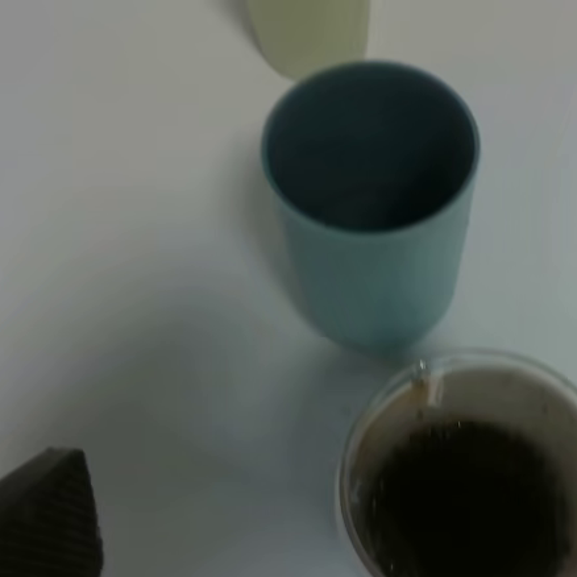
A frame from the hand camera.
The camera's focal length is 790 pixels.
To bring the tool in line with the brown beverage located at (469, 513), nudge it right.
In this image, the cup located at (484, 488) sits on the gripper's right.
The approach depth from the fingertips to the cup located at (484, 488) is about 4.5 inches.
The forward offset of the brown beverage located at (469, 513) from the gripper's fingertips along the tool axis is 4.2 inches.
